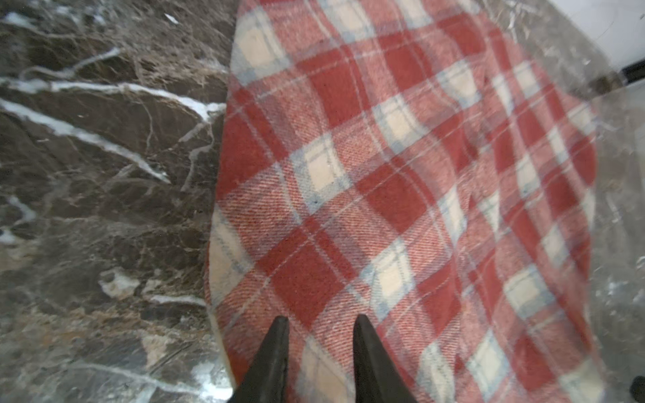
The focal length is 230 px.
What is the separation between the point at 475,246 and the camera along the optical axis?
0.689 ft

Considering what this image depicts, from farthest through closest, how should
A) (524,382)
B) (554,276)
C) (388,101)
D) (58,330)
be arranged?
(554,276), (524,382), (388,101), (58,330)

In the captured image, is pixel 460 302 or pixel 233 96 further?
pixel 460 302

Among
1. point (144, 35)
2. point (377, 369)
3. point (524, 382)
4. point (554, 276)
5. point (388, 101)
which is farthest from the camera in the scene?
point (554, 276)

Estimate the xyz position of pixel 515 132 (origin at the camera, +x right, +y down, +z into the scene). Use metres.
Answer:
(0.226, -0.075, 0.260)

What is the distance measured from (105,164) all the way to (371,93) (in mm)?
179

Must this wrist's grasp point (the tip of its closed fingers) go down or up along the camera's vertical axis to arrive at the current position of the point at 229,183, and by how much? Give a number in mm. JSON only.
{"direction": "up", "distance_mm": 61}

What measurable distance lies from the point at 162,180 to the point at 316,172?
92 mm

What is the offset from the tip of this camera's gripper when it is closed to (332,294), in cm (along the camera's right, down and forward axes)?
(0.9, 0.5, 5.1)

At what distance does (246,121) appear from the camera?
142 mm

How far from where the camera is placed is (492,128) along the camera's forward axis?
0.783 feet

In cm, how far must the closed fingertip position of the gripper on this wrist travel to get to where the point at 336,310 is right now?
5.3

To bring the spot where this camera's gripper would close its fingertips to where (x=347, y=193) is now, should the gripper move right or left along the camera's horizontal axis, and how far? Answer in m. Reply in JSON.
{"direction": "right", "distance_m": 0.020}

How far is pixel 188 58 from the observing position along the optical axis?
0.14 meters

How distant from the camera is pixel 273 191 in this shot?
14.1cm

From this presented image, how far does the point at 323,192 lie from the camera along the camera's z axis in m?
0.15

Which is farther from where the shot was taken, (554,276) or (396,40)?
(554,276)

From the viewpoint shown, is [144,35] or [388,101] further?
[388,101]

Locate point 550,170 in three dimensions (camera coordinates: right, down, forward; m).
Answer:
(0.292, -0.037, 0.286)

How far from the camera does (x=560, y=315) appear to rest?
9.49 inches

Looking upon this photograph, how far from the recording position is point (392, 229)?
0.17 metres

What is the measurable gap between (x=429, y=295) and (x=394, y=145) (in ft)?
0.38

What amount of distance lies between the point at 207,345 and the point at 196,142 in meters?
0.11

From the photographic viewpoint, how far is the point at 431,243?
7.04 inches

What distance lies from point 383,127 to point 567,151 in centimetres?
31.1

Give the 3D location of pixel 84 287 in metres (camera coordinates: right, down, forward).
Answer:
(-0.117, 0.040, 0.112)

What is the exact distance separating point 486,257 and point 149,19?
0.32m
